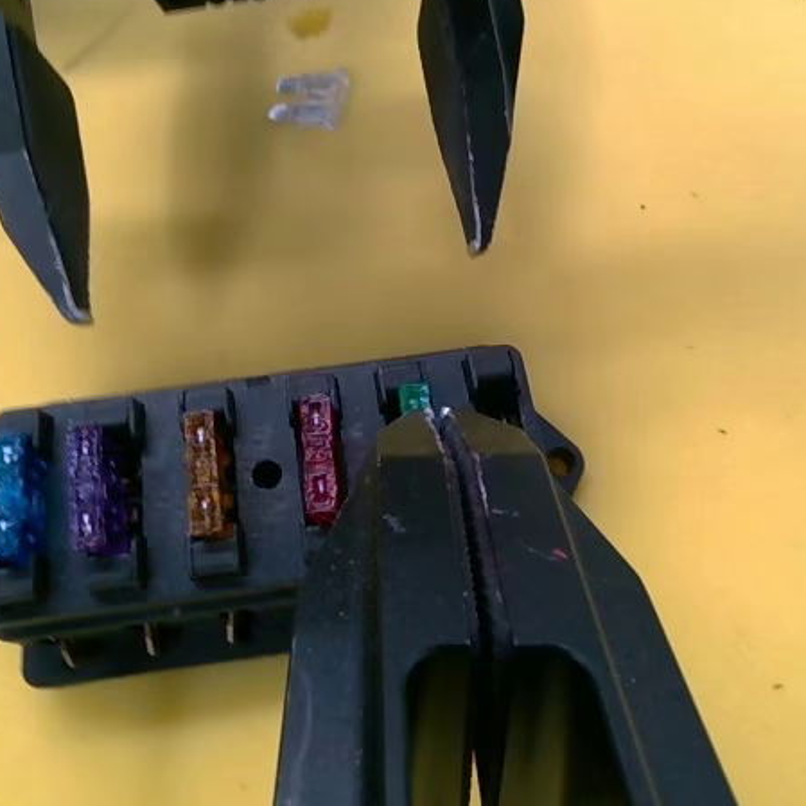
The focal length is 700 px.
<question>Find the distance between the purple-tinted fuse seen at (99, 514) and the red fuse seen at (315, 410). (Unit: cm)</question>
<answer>3.9 cm.</answer>
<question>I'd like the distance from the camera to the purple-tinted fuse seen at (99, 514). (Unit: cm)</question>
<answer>11.2 cm.</answer>
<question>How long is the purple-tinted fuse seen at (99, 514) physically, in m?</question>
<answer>0.022 m.</answer>
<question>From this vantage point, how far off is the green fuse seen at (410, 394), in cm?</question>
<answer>12.0 cm.</answer>
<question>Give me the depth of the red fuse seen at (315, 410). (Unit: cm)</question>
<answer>11.9 cm.</answer>
